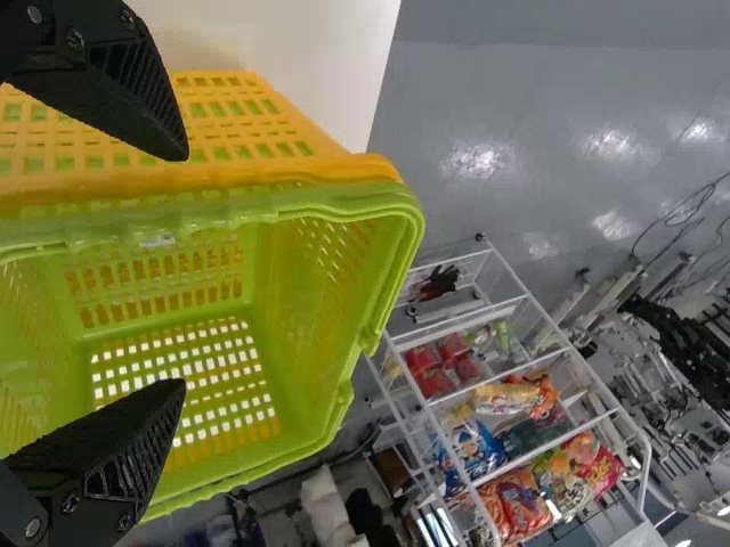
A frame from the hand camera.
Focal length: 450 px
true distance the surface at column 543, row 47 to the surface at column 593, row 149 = 0.77 m.
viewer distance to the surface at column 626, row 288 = 3.65 m.
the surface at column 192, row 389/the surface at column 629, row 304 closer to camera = The surface at column 192, row 389.
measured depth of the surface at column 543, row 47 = 1.45 m.
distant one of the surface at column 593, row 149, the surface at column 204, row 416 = The surface at column 593, row 149.
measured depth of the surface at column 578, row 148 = 1.97 m.
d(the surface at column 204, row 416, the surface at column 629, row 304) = 4.18 m.
